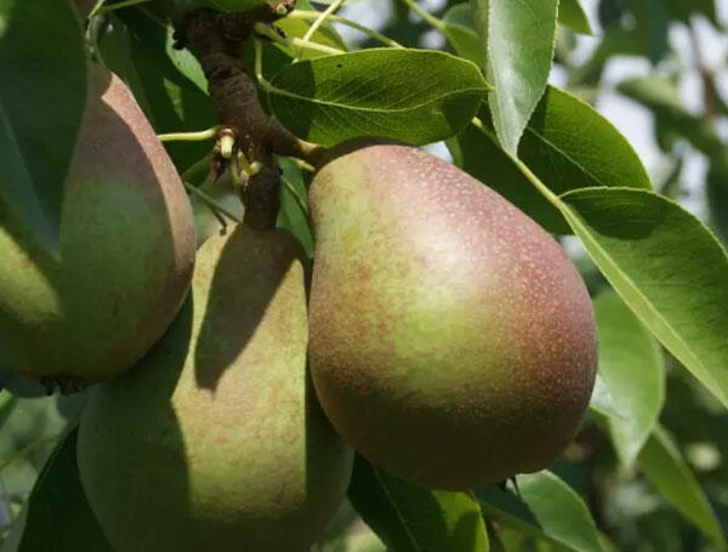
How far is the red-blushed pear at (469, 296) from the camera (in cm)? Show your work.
Edges: (434, 155), (434, 489)
Physical size ≈ 7.9 cm
Size in pixels = 489 - 155 = 334 px
Focal length ≈ 2960 px
Distance from the camera = focal length × physical size / size in pixels = 2960 × 7.9 / 334 = 70.0 cm
